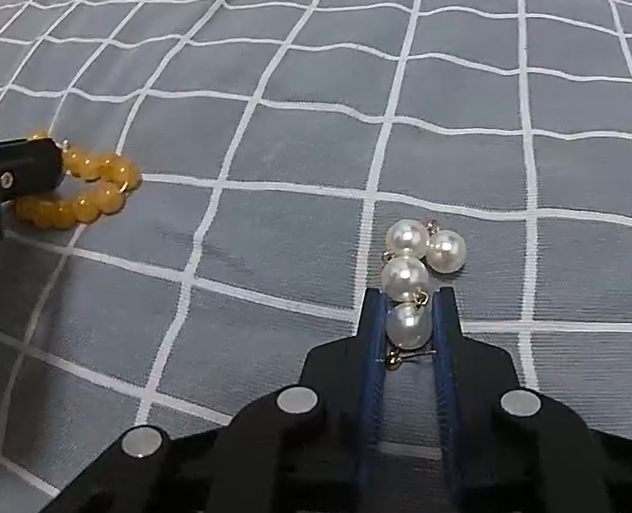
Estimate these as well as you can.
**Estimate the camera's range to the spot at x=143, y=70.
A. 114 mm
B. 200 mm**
B.

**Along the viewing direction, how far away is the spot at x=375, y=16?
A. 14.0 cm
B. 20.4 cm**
B.

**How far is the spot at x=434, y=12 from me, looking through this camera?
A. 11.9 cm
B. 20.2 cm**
B.

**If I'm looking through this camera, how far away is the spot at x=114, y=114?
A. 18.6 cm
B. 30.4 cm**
A.

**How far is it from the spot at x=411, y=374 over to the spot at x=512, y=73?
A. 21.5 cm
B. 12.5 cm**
B.

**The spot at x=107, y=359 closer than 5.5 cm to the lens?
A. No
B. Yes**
A.

